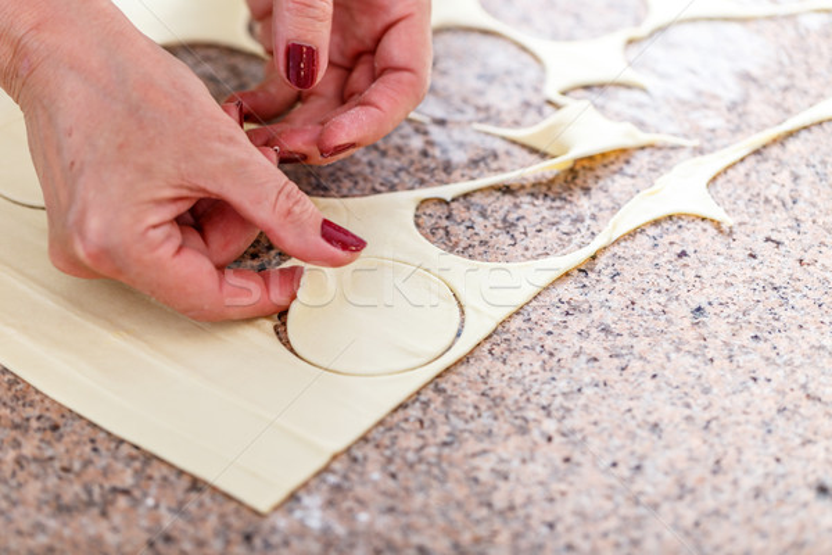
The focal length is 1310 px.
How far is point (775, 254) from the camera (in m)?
0.48
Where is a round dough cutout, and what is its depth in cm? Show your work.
Location: (372, 318)
Endpoints: (287, 321), (459, 315)
Apparent span = sqrt((459 - 287)^2 + (321 - 315)^2) = 172 px
Actual span ≈ 5.8 cm
Distance from the camera = focal length * actual span / apparent span = 1310 * 5.8 / 172 = 44.2 cm
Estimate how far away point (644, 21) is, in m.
0.63
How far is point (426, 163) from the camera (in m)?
0.53
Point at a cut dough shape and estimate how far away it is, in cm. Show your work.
Location: (581, 133)
Endpoints: (473, 125), (695, 142)
Apparent span = sqrt((695 - 473)^2 + (142 - 125)^2) = 223 px
Actual span ≈ 9.0 cm
Distance from the camera = focal length * actual span / apparent span = 1310 * 9.0 / 223 = 52.9 cm
